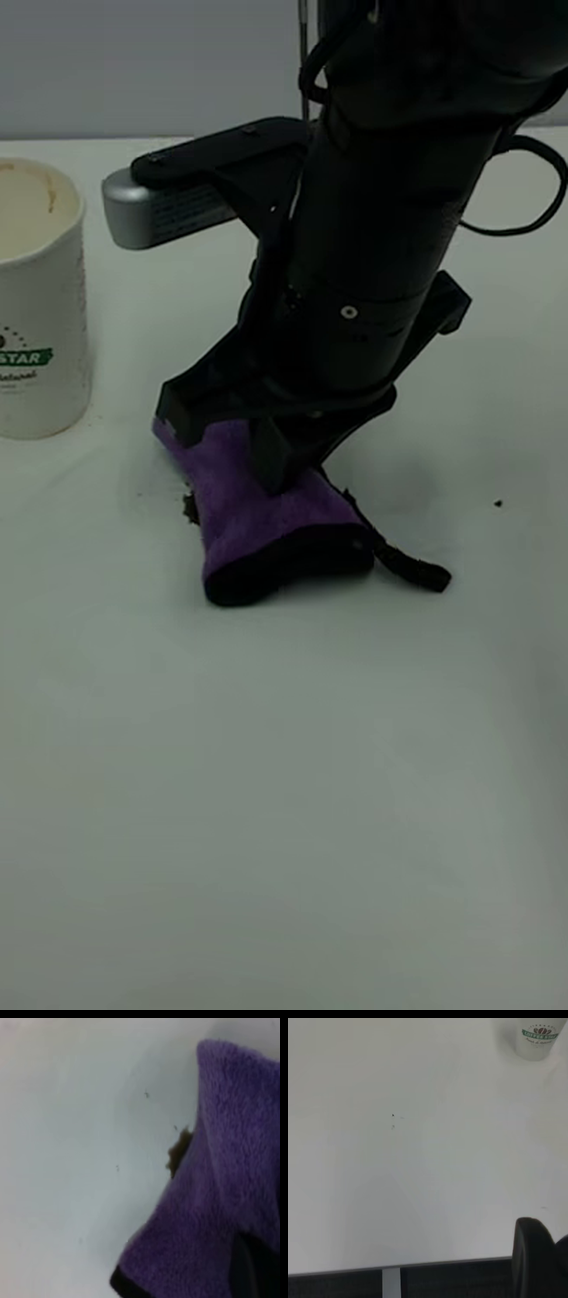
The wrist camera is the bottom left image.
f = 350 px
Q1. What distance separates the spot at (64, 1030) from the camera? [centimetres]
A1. Around 15.9 centimetres

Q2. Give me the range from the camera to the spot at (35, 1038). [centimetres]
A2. Around 16.1 centimetres

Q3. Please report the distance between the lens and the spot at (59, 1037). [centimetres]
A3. Around 16.0 centimetres

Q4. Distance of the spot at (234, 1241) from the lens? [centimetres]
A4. Around 12.2 centimetres

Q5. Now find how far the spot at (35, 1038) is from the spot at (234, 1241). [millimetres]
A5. Around 121 millimetres

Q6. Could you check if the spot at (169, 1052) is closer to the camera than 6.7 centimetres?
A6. No

